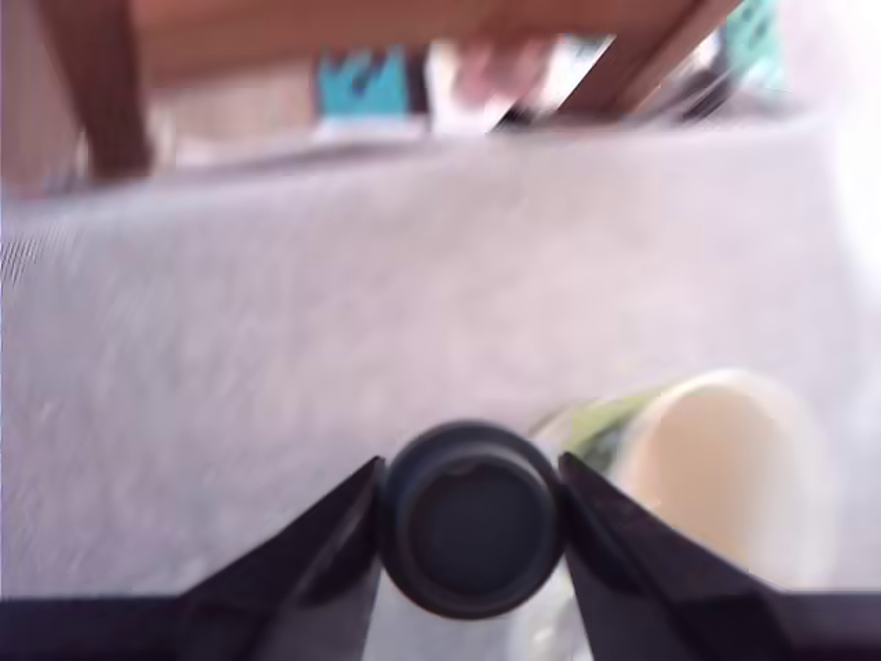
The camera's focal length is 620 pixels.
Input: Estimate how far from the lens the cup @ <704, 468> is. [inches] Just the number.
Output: 9.6
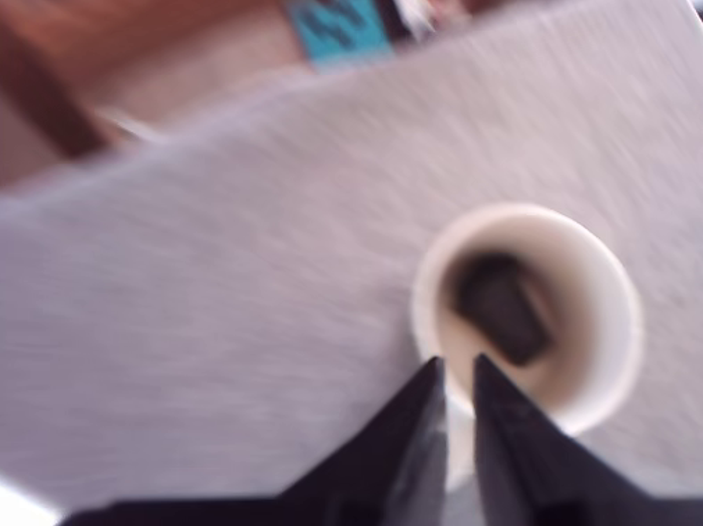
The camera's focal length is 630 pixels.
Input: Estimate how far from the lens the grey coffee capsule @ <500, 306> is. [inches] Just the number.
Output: 11.9
